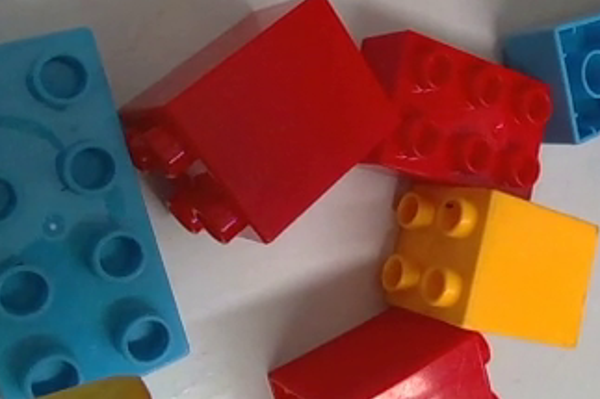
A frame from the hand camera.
If the image were cropped to keep only x >= width / 2, would the long blue lego at (12,123) be cut out?
Answer:
yes
Scanning this image left to right, as in English, would you reach the yellow lego at (487,262) before or after the centre?
Answer:
after
Suppose the planner flips the frame vertically. Which side, left or right, holds the yellow lego at (487,262)?
Answer:
right
